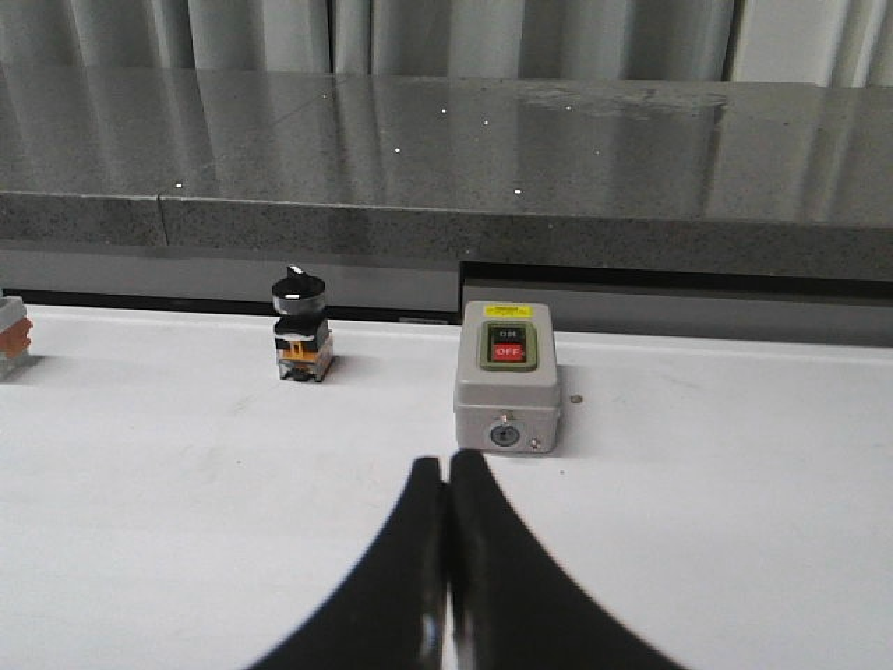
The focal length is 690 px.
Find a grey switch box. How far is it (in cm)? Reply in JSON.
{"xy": [509, 371], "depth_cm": 38.7}
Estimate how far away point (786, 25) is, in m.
0.971
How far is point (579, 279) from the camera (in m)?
0.526
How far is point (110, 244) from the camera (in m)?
0.537
